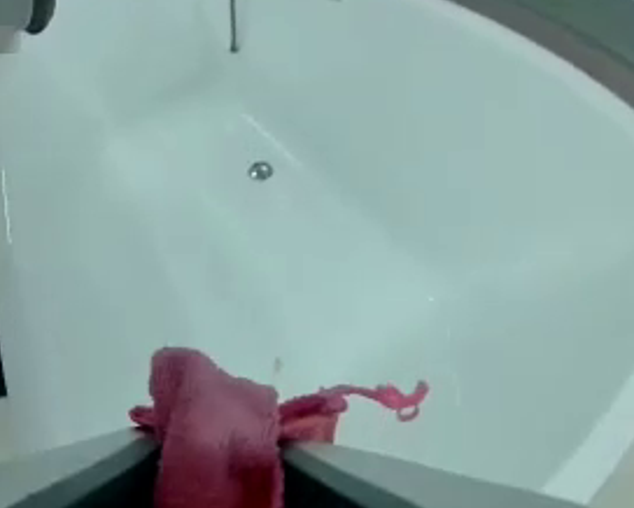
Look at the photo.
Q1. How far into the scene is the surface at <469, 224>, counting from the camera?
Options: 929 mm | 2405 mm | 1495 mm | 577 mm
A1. 577 mm

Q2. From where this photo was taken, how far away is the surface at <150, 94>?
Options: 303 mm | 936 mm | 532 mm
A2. 936 mm

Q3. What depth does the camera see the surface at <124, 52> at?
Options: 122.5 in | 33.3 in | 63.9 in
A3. 33.3 in

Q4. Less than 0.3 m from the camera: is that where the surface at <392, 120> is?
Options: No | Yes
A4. No

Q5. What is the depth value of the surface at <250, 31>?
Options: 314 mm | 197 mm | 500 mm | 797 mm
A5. 797 mm

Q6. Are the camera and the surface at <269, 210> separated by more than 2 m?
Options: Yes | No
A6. No

